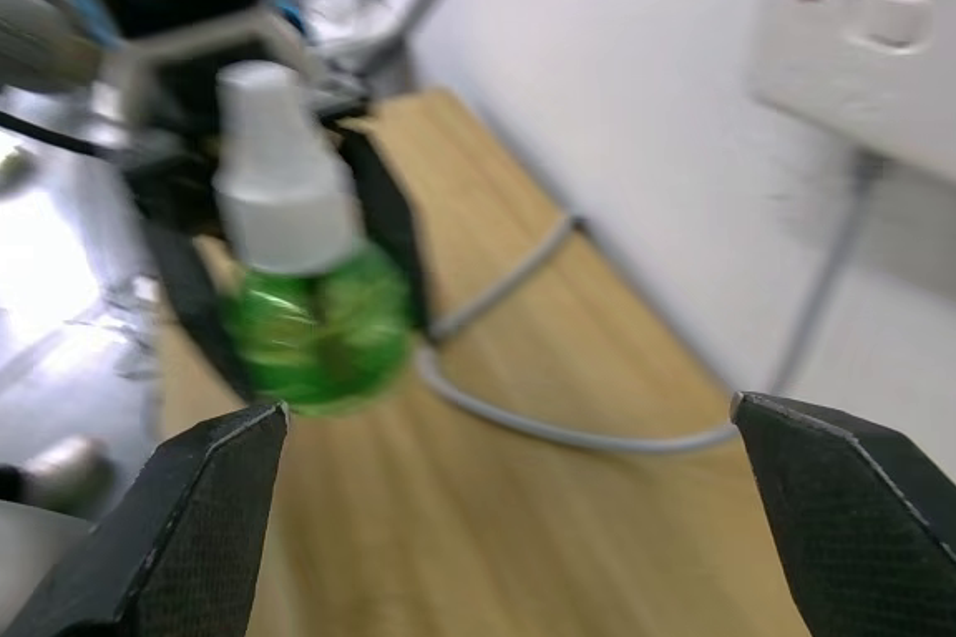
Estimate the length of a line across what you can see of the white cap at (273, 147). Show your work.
True size ≈ 4.5 cm
Opposite edges: (252, 61), (305, 274)
Apparent size = sqrt((305 - 252)^2 + (274 - 61)^2) = 219 px
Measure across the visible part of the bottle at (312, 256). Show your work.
True size ≈ 7.9 cm
Opposite edges: (294, 73), (328, 412)
Apparent size = sqrt((328 - 294)^2 + (412 - 73)^2) = 341 px
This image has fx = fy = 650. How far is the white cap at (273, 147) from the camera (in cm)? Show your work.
Distance from the camera = focal length * true size / apparent size = 650 * 4.5 / 219 = 13.4 cm
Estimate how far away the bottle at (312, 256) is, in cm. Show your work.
Distance from the camera = focal length * true size / apparent size = 650 * 7.9 / 341 = 15.1 cm
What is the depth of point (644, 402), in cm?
35.3
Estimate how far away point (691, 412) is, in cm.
34.5
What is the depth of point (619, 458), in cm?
33.1
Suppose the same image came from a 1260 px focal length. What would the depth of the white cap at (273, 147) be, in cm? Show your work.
Distance from the camera = focal length * true size / apparent size = 1260 * 4.5 / 219 = 25.9 cm
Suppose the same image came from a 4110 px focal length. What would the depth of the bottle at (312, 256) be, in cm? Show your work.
Distance from the camera = focal length * true size / apparent size = 4110 * 7.9 / 341 = 95.2 cm
